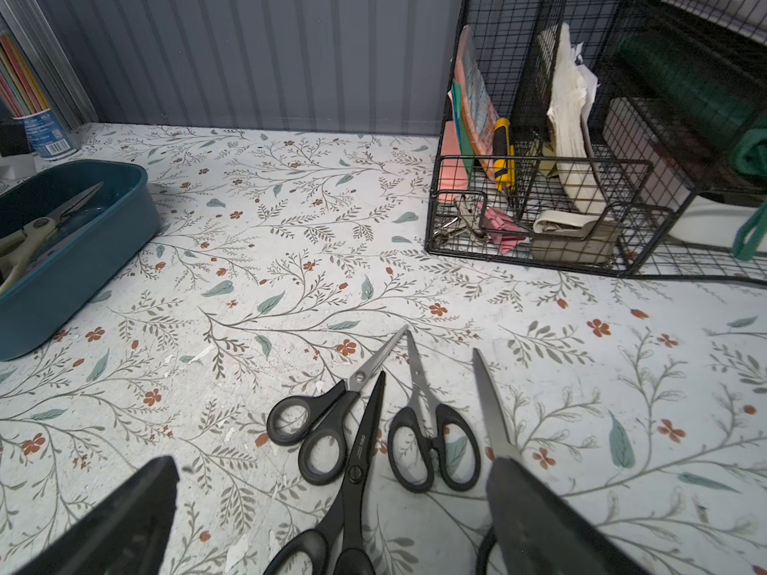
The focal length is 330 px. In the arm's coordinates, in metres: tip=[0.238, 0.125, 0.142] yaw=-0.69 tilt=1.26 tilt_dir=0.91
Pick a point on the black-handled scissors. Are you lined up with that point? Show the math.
Black-handled scissors: pixel (316, 541)
Spot straight below the gripper: (358, 558)
Gap right in the image ≈ -0.025 m
Gap up in the image ≈ 0.008 m
Image right, in the arm's axes = (cos(yaw), sin(yaw)) = (cos(-0.69), sin(-0.69)) = (0.771, -0.637)
Image up, in the arm's axes = (-sin(yaw), cos(yaw)) = (0.637, 0.771)
Move = gap right × image right + gap up × image up = -0.025 × (0.771, -0.637) + 0.008 × (0.637, 0.771) = (-0.014, 0.022) m
Goal = tip + move = (0.238, 0.125) + (-0.014, 0.022) = (0.224, 0.147) m
Length of the move = √((-0.014)² + 0.022²) = 0.026 m
Lined up (within 0.02 m)? 0.026 ≥ 0.02, so no
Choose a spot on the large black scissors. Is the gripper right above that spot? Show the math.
Large black scissors: pixel (326, 408)
Spot straight below the gripper: (358, 558)
Gap right in the image ≈ -0.022 m
Gap up in the image ≈ 0.083 m
Image right, in the arm's axes = (cos(yaw), sin(yaw)) = (cos(-0.69), sin(-0.69)) = (0.771, -0.637)
Image up, in the arm's axes = (-sin(yaw), cos(yaw)) = (0.637, 0.771)
Move = gap right × image right + gap up × image up = -0.022 × (0.771, -0.637) + 0.083 × (0.637, 0.771) = (0.036, 0.078) m
Goal = tip + move = (0.238, 0.125) + (0.036, 0.078) = (0.274, 0.203) m
Length of the move = √(0.036² + 0.078²) = 0.086 m
Lined up (within 0.02 m)? 0.086 ≥ 0.02, so no
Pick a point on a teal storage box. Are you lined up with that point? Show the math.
Teal storage box: pixel (6, 328)
Spot straight below the gripper: (358, 558)
Gap right in the image ≈ -0.288 m
Gap up in the image ≈ 0.140 m
Image right, in the arm's axes = (cos(yaw), sin(yaw)) = (cos(-0.69), sin(-0.69)) = (0.771, -0.637)
Image up, in the arm's axes = (-sin(yaw), cos(yaw)) = (0.637, 0.771)
Move = gap right × image right + gap up × image up = -0.288 × (0.771, -0.637) + 0.140 × (0.637, 0.771) = (-0.133, 0.291) m
Goal = tip + move = (0.238, 0.125) + (-0.133, 0.291) = (0.105, 0.416) m
Length of the move = √((-0.133)² + 0.291²) = 0.320 m
Lined up (within 0.02 m)? 0.320 ≥ 0.02, so no
